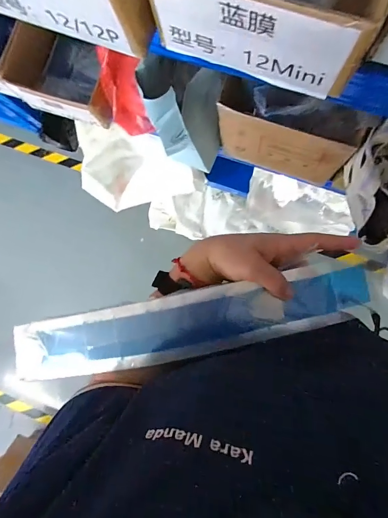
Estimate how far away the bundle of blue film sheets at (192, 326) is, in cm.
35.8
